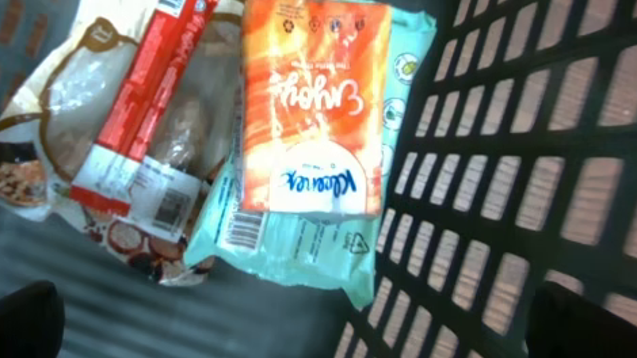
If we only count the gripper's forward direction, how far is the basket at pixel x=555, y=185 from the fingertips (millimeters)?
57 millimeters
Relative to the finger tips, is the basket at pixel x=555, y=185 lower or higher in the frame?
Higher
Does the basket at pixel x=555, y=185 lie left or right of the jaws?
Right
